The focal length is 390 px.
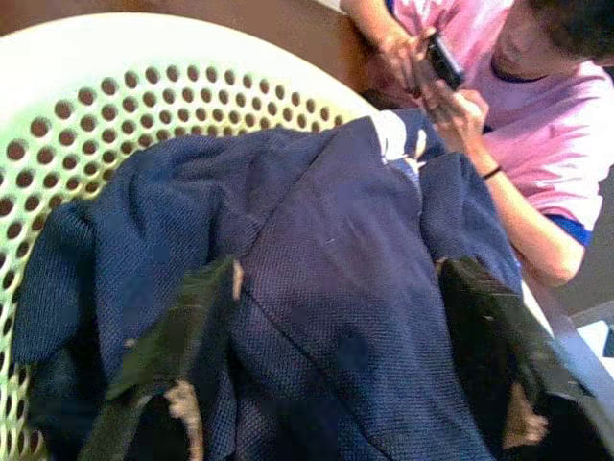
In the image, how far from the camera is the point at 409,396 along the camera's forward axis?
103 mm

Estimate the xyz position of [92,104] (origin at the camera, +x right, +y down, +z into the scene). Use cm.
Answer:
(-9.2, -5.2, 16.7)

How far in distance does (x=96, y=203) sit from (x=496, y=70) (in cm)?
75.1

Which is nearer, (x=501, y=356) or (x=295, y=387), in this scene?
(x=501, y=356)

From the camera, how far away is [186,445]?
0.071 metres

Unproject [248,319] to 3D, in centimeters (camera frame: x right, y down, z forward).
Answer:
(-1.6, 2.7, 11.2)

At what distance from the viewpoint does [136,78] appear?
18.9cm

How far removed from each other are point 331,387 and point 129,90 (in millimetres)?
163

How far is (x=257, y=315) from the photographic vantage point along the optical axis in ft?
0.368

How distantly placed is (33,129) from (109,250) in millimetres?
63

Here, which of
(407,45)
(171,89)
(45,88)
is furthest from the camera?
(407,45)

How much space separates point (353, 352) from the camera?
10.4 cm

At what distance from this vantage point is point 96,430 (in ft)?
0.197

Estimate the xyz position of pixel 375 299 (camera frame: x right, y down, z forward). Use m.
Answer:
(0.021, 0.022, 0.117)

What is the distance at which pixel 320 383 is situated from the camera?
102mm

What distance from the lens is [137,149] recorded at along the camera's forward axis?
0.177 m

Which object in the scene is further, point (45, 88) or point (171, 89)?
point (171, 89)

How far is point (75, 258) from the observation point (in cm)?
12.6

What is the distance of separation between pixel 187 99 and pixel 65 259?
0.378 feet

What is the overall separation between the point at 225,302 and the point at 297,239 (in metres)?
0.053

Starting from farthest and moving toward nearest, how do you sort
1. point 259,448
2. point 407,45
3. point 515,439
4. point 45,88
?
point 407,45 > point 45,88 > point 259,448 > point 515,439

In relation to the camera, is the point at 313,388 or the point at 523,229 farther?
the point at 523,229

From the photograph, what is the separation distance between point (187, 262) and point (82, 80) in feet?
0.315
